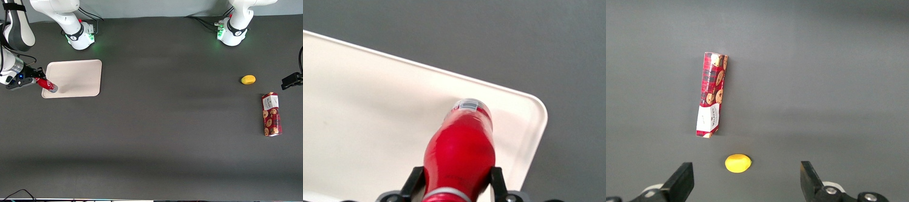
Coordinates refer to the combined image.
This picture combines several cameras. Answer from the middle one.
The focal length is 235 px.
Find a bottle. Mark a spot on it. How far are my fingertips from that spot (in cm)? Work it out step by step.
Where the fingertips would meet: pixel (454, 178), depth: about 15.5 cm
Bottle: pixel (459, 156), depth: about 13.2 cm
Forward = object depth - fingertip depth = 13.2 - 15.5 = -2.3 cm
Right of the fingertips: about 0.4 cm
Down from the fingertips: about -2.1 cm
Total distance = sqrt(forward^2 + right^2 + down^2) = sqrt((-2.3)^2 + 0.4^2 + (-2.1)^2) = 3.1 cm
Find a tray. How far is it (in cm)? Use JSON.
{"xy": [351, 129], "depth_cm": 34.1}
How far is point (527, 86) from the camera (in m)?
0.323
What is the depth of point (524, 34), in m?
0.306
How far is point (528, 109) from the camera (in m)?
0.329
